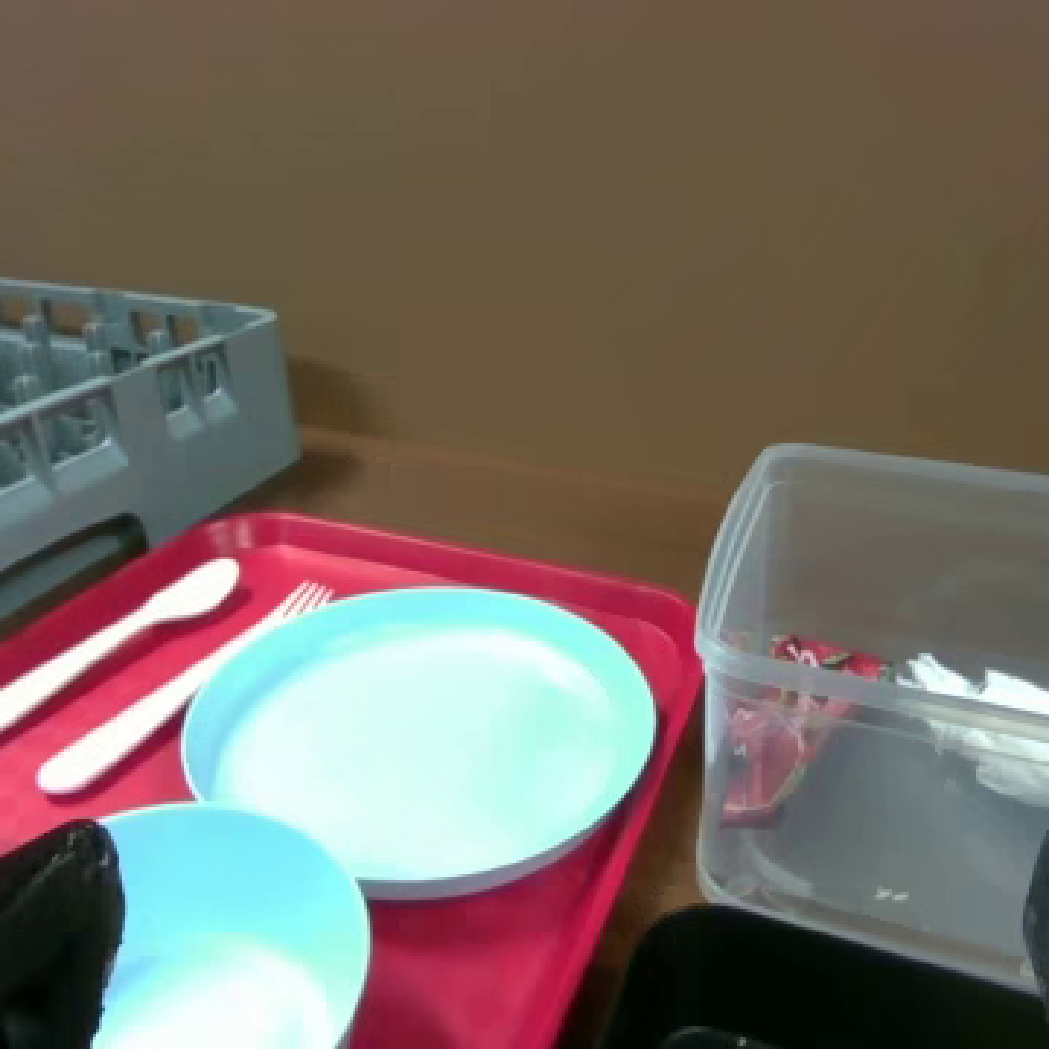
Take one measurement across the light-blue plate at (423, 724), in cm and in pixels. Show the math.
Physical size ≈ 17.9 cm
Opposite edges: (182, 744), (651, 744)
Apparent size = 651 - 182 = 469 px
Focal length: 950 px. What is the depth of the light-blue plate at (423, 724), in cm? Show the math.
Distance = focal length * physical size / apparent size = 950 * 17.9 / 469 = 36.3 cm
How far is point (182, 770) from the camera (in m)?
0.367
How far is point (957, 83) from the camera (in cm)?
49.7
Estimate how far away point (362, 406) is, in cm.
69.9
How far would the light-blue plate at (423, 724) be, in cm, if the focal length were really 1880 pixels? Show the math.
Distance = focal length * physical size / apparent size = 1880 * 17.9 / 469 = 71.8 cm
